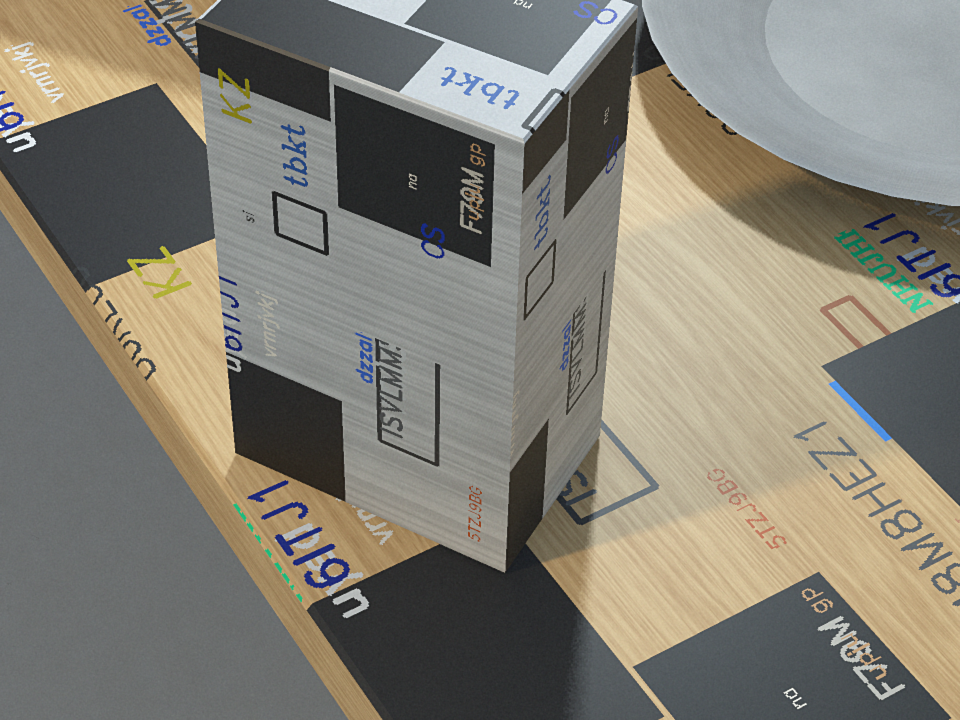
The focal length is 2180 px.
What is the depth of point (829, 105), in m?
0.795
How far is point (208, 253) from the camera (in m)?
0.740
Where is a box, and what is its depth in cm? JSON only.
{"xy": [419, 247], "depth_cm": 57.0}
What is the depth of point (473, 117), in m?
0.531
